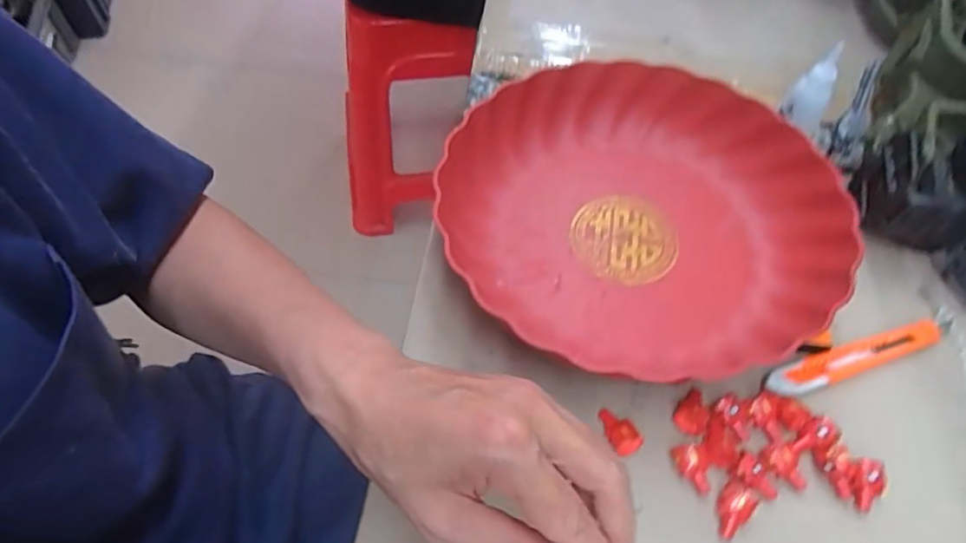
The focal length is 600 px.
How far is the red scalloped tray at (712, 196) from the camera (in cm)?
38.9
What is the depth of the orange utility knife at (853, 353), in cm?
35.6
